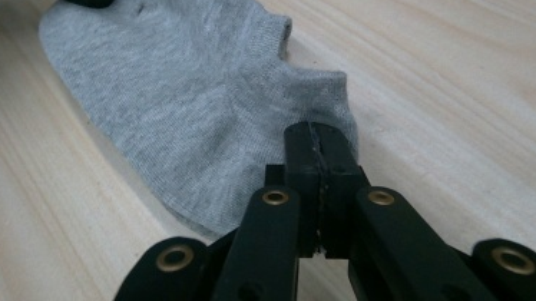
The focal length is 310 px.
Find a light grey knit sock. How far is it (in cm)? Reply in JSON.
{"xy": [184, 83], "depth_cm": 12.8}
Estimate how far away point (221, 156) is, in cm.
10.7
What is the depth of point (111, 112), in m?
0.122
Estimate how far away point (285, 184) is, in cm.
7.7
